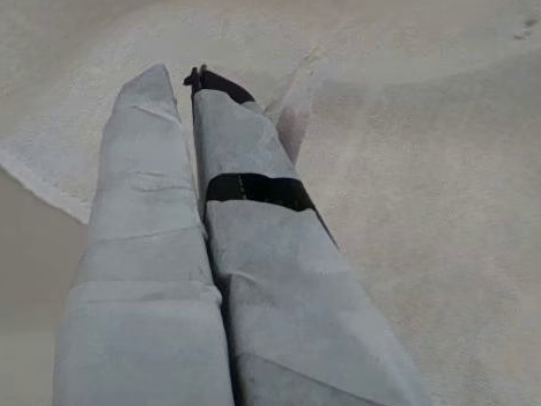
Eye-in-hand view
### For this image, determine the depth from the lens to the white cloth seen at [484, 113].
21.8 centimeters

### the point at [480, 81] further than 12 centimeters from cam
yes

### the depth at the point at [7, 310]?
22.0 centimeters

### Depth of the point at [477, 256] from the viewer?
21.7 centimeters

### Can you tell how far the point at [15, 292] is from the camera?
22.1 centimeters

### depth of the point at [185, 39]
21.8 centimeters

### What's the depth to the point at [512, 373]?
20.9 centimeters

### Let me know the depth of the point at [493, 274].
21.5 centimeters

